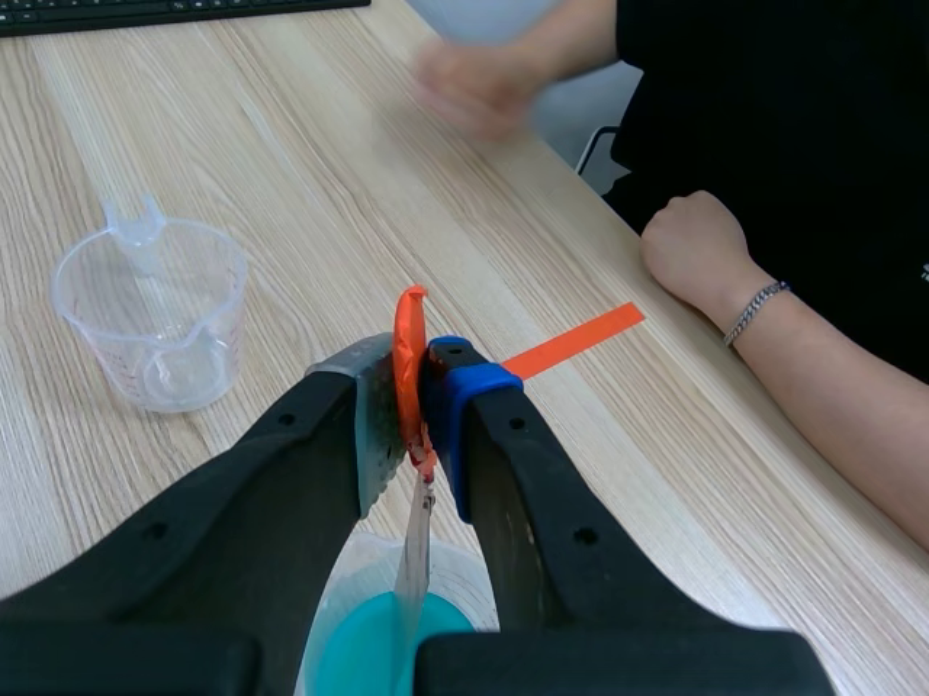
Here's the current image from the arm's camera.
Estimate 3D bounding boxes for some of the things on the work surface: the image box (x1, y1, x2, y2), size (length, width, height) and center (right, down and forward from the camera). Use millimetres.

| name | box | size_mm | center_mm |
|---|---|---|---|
| clear plastic measuring cup | [52, 197, 247, 413] | [103, 89, 93] | [-174, -21, 338] |

